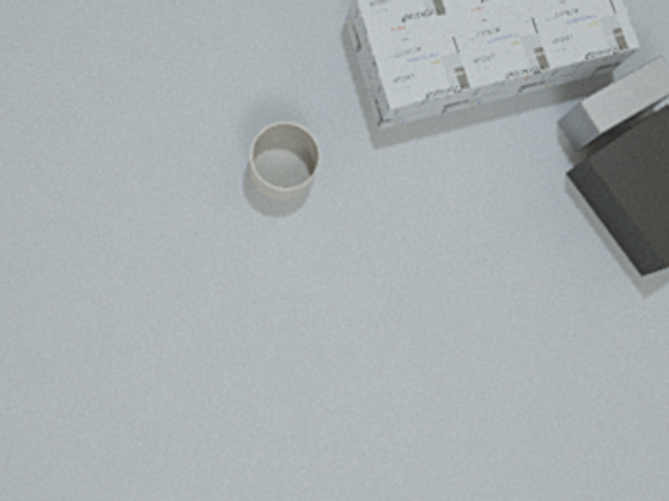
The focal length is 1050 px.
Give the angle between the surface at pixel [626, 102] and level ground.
0 deg
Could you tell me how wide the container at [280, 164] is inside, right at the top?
4 centimeters
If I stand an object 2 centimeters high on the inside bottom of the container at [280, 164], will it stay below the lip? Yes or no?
Yes
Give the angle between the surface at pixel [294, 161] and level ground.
0 deg
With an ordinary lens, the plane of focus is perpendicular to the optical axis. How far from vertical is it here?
79 deg
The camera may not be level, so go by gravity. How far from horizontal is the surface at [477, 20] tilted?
0 deg
